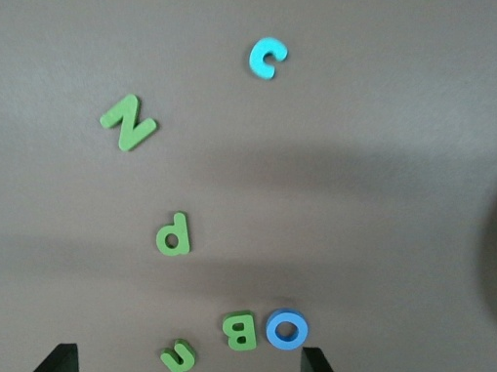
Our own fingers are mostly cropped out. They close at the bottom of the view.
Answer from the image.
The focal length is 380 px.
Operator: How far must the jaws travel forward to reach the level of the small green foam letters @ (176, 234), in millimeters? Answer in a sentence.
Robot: The small green foam letters @ (176, 234) lies ahead of the gripper tips, along the gripper axis, by 124mm.
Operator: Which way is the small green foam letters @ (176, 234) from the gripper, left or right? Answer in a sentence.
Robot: To line up with the small green foam letters @ (176, 234), the gripper must shift left.
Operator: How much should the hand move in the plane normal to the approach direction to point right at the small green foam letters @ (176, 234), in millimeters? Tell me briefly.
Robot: Move 18mm to the left and 42mm up.
